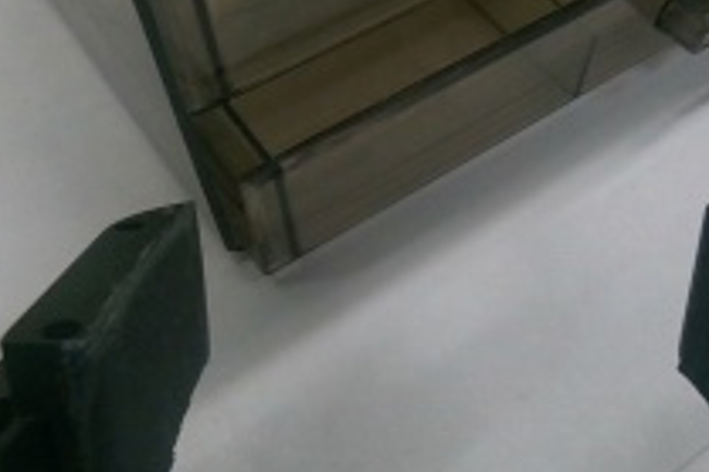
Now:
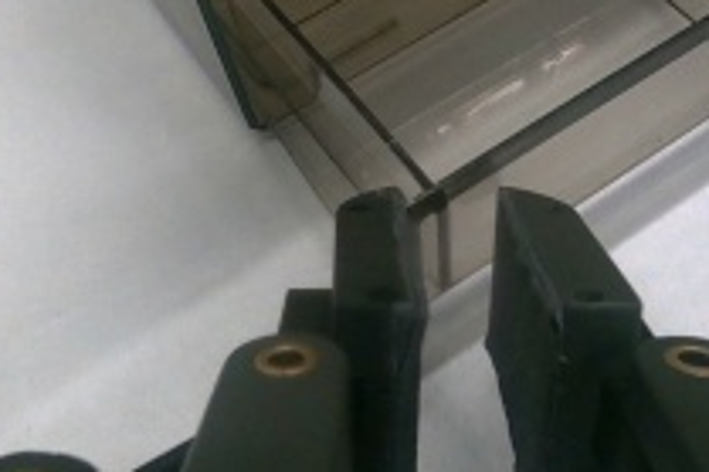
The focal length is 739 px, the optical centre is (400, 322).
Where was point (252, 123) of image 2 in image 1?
[229, 247]
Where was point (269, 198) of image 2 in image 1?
[245, 319]
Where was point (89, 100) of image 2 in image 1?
[66, 213]
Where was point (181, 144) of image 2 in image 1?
hidden
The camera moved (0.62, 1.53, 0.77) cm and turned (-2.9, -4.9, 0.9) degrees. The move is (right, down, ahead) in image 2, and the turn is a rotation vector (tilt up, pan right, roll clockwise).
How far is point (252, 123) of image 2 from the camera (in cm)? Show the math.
In image 1: (229, 247)
Lens distortion: small
With the camera's turn undone = (229, 247) rotated by (2.9, 4.9, -0.9) degrees = (292, 213)
Parallax in y = 213 − 123 = 90 px
Pixels from centre = 213 − 322 = -109 px
Depth = (focal length × move down − pixels from centre × move ahead) / parallax = (739 × 1.53 − (-109) × 0.77) / 90 = (1130.67 − (-83.93)) / 90 = 1214.6 / 90 = 13.5 cm
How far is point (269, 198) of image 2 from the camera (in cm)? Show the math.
In image 1: (245, 319)
Lens distortion: small
With the camera's turn undone = (245, 319) rotated by (2.9, 4.9, -0.9) degrees = (309, 284)
Parallax in y = 284 − 198 = 86 px
Pixels from centre = 284 − 322 = -38 px
Depth = (focal length × move down − pixels from centre × move ahead) / parallax = (739 × 1.53 − (-38) × 0.77) / 86 = (1130.67 − (-29.26)) / 86 = 1159.93 / 86 = 13.5 cm
